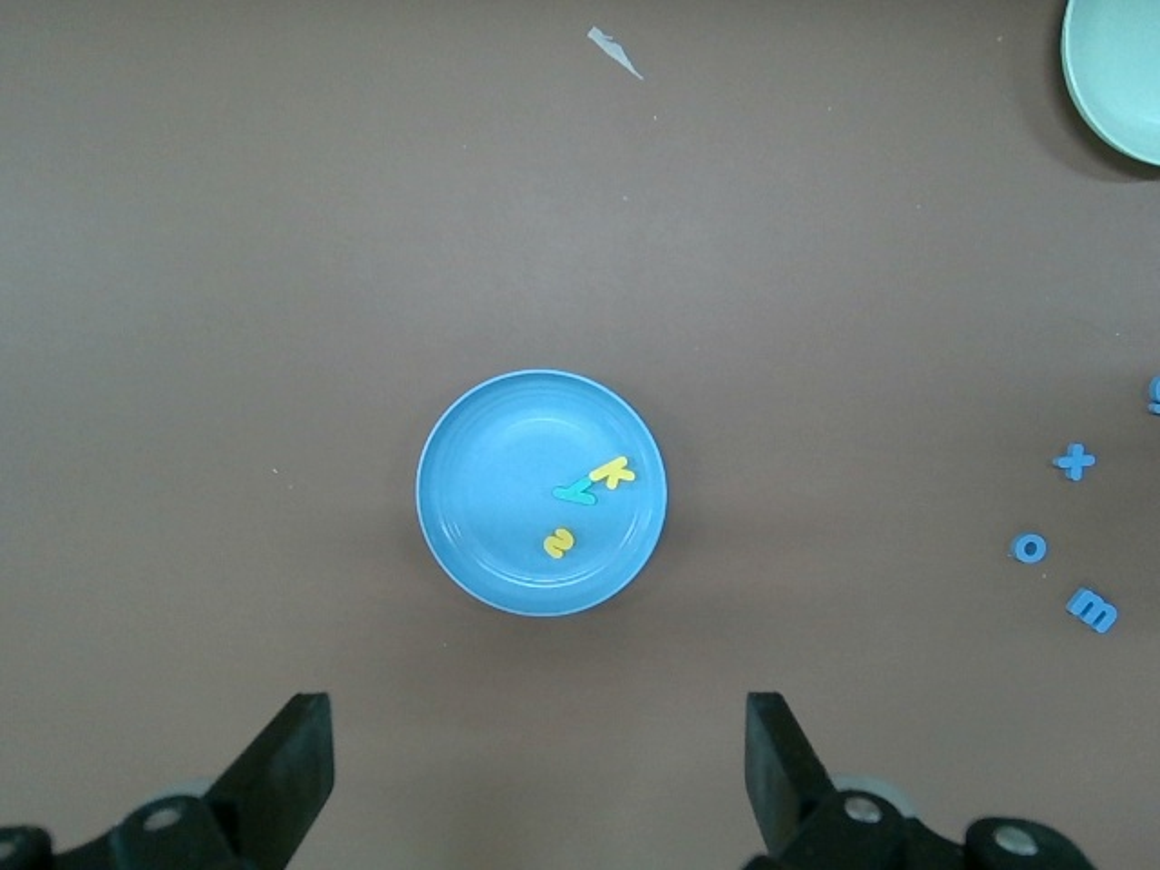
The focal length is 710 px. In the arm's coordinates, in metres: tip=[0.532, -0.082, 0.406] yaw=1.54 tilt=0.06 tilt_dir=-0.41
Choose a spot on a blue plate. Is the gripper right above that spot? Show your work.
Blue plate: at (501, 472)
Spot straight below the gripper: (584, 447)
Gap right in the picture ≈ -0.068 m
Gap up in the picture ≈ -0.019 m
Picture right, in the arm's axes = (cos(yaw), sin(yaw)) = (cos(1.54), sin(1.54)) = (0.031, 1.000)
Picture up, in the arm's axes = (-sin(yaw), cos(yaw)) = (-1.000, 0.031)
Move = gap right * picture right + gap up * picture up = -0.068 * (0.031, 1.000) + (-0.019) * (-1.000, 0.031) = (0.017, -0.069) m
Target = tip + move = (0.532, -0.082) + (0.017, -0.069) = (0.549, -0.151) m
Distance to move = sqrt(0.017^2 + (-0.069)^2) = 0.071 m
Lined up (within 0.02 m)? 0.071 >= 0.02, so no
